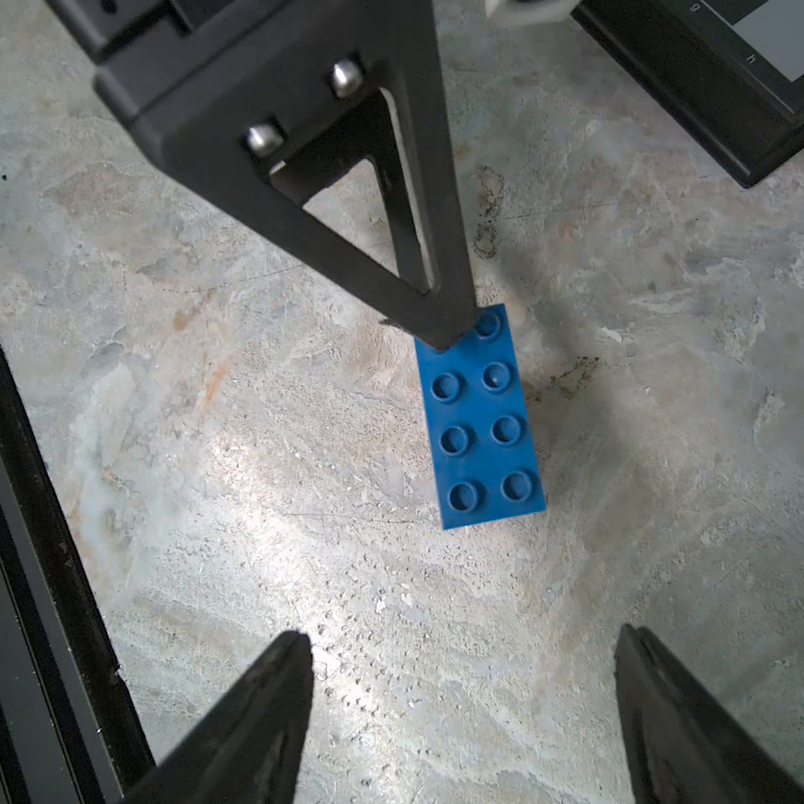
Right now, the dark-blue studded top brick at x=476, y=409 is 3 in from the gripper tips.
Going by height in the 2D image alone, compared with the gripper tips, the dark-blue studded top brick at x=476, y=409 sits higher.
